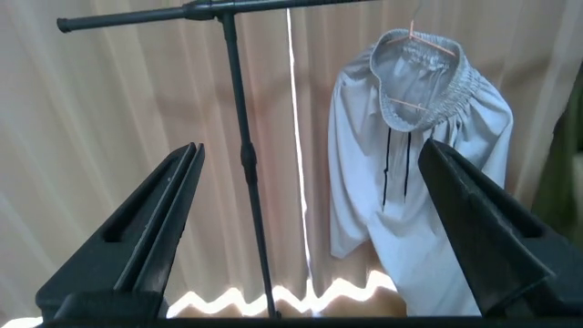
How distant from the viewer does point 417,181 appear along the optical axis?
1.661 feet

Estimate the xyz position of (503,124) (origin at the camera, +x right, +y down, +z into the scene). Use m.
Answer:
(0.307, -0.057, 0.411)

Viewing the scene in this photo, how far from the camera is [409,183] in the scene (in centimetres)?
51.2

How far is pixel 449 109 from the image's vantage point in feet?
1.414

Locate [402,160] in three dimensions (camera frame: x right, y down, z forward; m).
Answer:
(0.197, -0.006, 0.504)

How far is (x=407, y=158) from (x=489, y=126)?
0.126 m

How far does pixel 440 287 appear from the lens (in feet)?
1.720

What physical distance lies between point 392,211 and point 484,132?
206mm

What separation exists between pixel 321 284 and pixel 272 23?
2.453 ft

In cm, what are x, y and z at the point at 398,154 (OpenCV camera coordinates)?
(19.0, -1.7, 50.3)

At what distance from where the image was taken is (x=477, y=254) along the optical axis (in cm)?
10.7

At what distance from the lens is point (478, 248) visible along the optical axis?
0.106 m

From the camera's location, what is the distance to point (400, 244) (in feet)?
1.842

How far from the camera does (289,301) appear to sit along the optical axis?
958 millimetres

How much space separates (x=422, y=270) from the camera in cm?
54.1

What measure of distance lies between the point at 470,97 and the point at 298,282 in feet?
2.434
